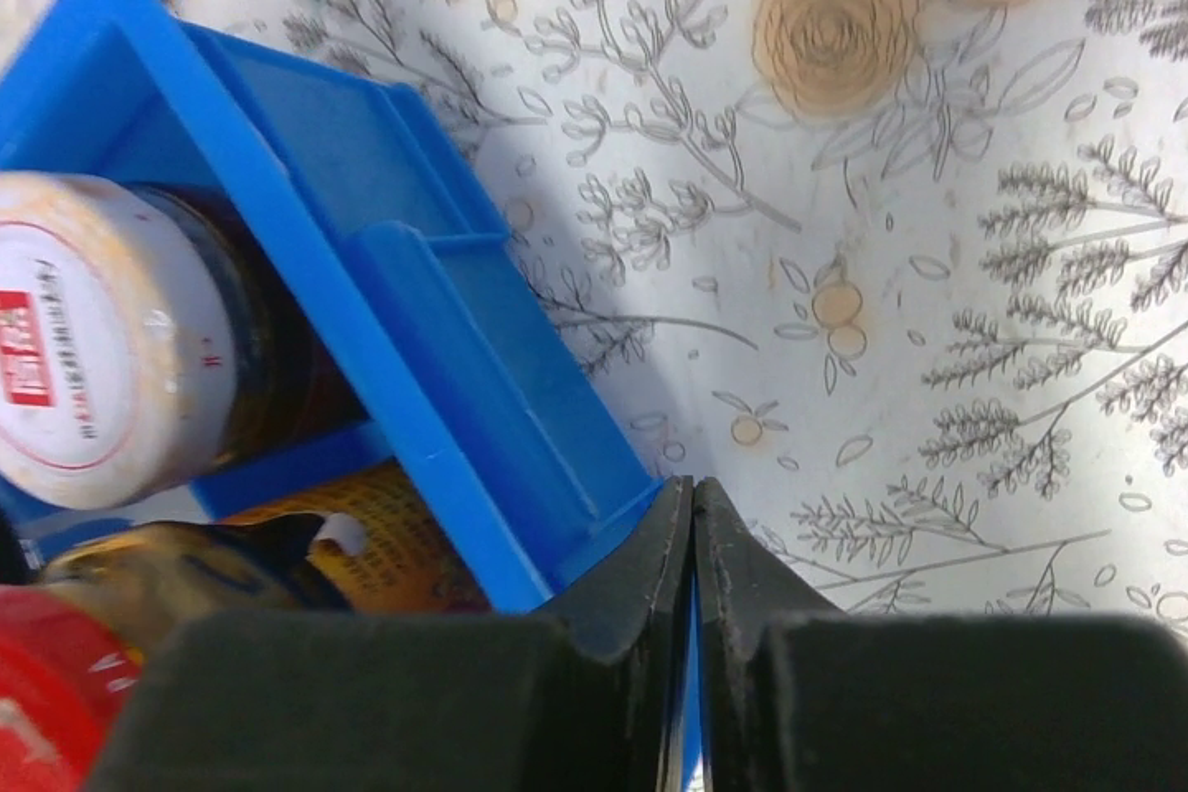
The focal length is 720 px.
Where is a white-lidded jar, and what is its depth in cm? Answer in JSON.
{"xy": [162, 370], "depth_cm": 14.0}
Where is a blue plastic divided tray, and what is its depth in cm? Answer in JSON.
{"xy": [137, 98], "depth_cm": 15.8}
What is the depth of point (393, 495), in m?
0.187
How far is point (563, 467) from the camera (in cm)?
15.4
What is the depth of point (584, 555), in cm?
15.0
